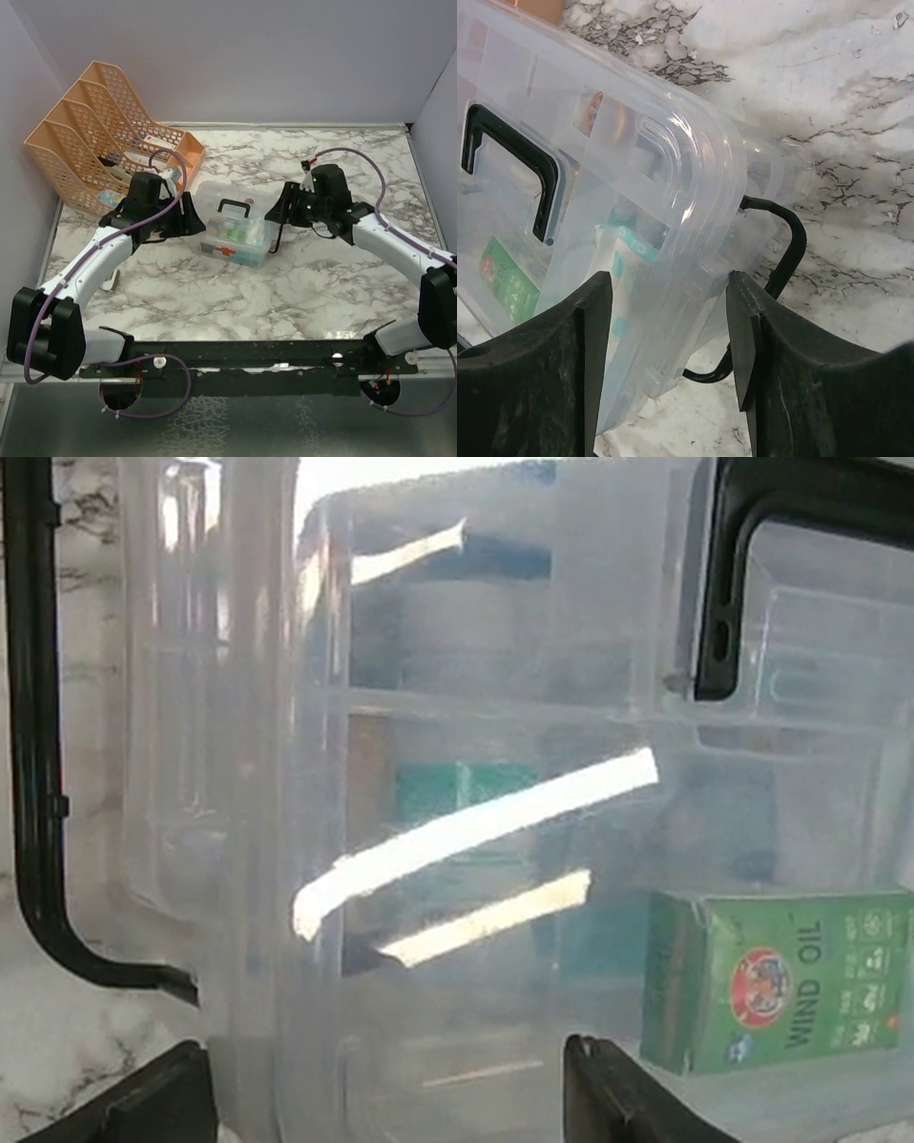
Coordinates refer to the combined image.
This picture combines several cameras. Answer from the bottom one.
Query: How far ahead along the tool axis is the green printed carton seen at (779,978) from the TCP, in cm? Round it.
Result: 3 cm
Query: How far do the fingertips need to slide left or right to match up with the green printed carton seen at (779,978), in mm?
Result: right 71 mm
